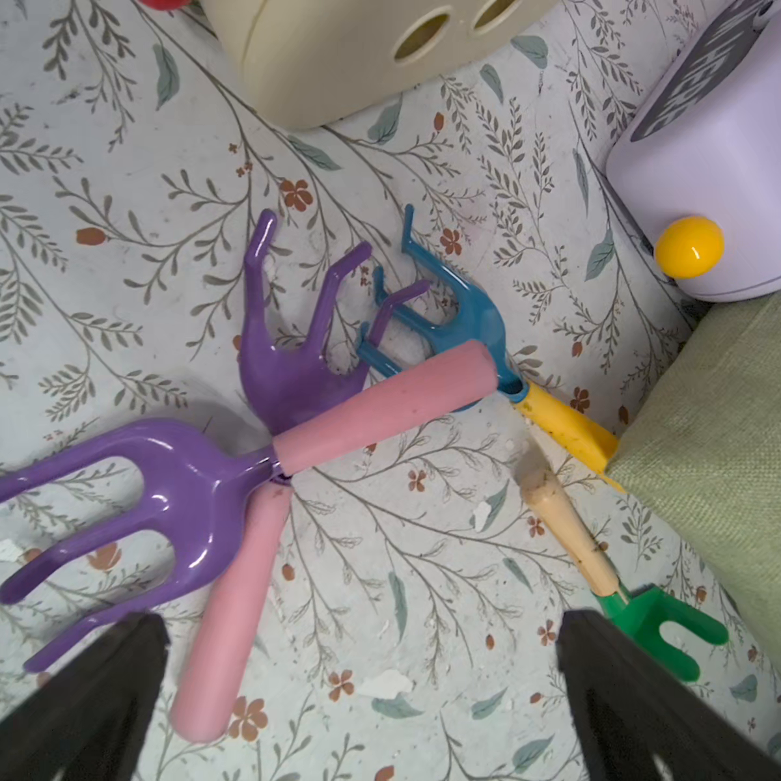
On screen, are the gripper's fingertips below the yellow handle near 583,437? yes
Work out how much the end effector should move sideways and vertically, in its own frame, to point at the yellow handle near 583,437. 12.1 centimeters right, 4.9 centimeters down
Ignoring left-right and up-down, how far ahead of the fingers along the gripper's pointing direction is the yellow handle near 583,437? 14.8 centimeters
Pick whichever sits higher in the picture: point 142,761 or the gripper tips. the gripper tips
